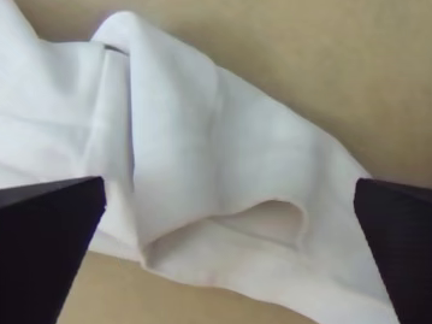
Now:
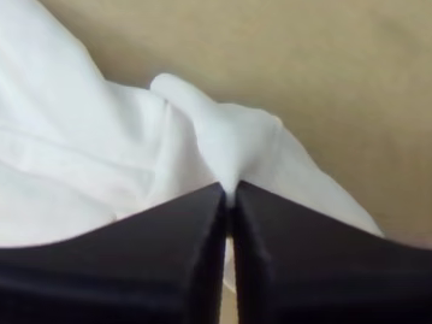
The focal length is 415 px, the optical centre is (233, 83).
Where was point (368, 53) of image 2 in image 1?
out of view
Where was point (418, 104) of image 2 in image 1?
[408, 50]
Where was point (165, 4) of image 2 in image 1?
out of view
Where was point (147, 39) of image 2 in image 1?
out of view
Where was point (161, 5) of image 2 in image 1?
out of view
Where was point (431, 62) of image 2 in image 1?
out of view
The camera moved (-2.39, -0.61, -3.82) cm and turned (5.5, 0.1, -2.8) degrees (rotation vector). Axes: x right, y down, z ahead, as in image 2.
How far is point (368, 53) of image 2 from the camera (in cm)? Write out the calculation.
Match in image 1: out of view, so can't triangulate
Depth ≈ 23.5 cm
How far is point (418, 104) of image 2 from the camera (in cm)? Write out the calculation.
Match in image 1: (408, 50)
Lens distortion: too large to triangulate
Depth ≈ 22.5 cm
